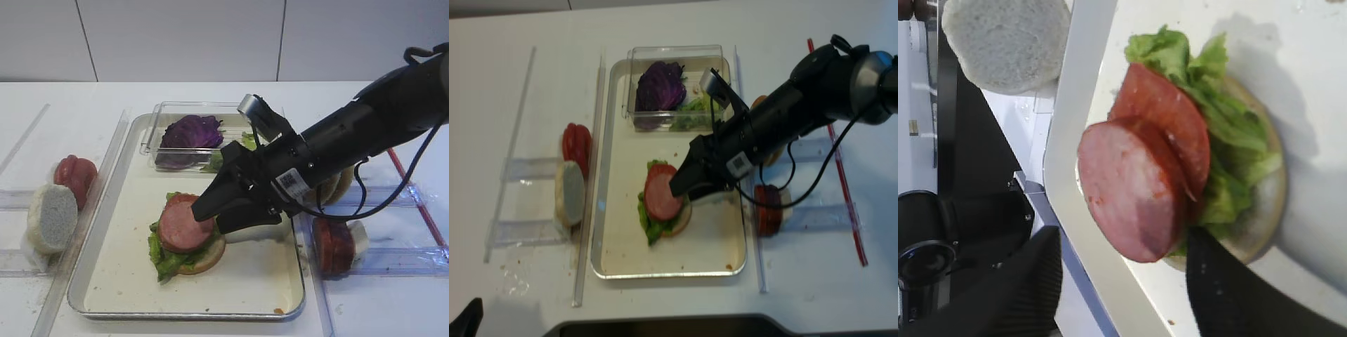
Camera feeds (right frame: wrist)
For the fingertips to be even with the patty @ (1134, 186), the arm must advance 0.017 meters.
